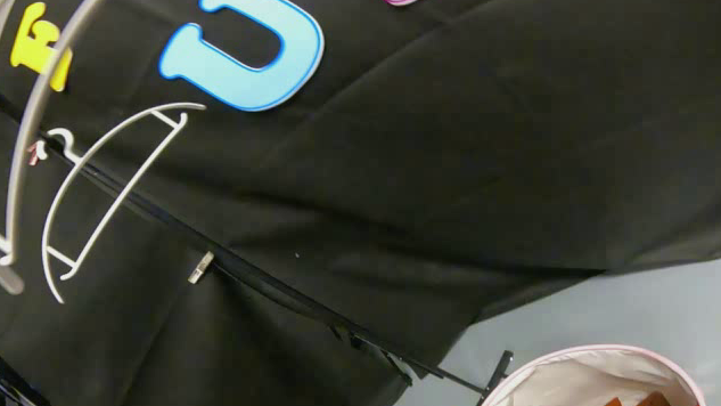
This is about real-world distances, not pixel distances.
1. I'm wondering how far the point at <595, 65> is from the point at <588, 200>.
Approximately 349 millimetres.
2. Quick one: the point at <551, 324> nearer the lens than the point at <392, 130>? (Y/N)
N.
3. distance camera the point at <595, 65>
Approximately 474 millimetres.
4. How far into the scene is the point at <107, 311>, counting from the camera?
Approximately 776 millimetres.
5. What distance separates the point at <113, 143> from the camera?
Approximately 796 millimetres.
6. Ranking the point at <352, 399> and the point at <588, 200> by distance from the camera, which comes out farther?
The point at <352, 399>.
